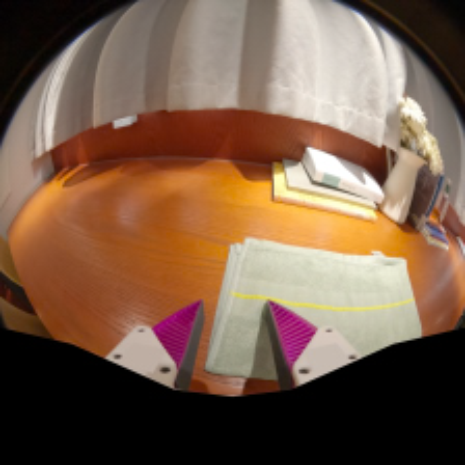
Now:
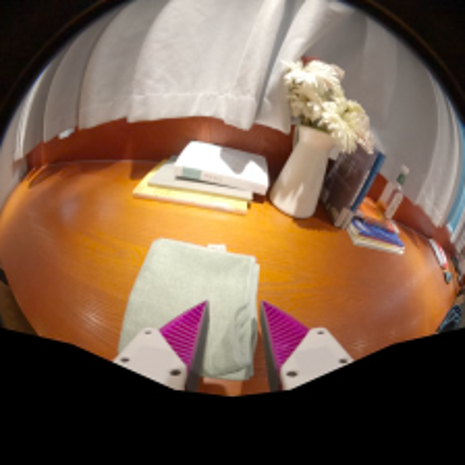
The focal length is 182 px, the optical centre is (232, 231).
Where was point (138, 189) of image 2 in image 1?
[278, 192]
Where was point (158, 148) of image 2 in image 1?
[266, 149]
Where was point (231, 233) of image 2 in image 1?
[376, 238]
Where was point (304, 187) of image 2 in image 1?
[406, 199]
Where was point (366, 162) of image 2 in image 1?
[435, 179]
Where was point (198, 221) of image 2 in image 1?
[350, 228]
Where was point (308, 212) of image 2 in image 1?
[404, 219]
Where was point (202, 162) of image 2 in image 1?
[336, 170]
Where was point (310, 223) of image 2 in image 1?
[405, 228]
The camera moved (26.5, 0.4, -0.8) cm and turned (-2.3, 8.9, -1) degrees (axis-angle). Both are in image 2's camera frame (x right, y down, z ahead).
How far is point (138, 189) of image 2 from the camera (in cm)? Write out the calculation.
Same point in image 1: (278, 192)
Lens distortion: too large to triangulate
Estimated depth ≈ 38.5 cm
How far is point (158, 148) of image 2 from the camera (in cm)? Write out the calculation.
Same point in image 1: (266, 149)
Lens distortion: too large to triangulate
Estimated depth ≈ 50.5 cm
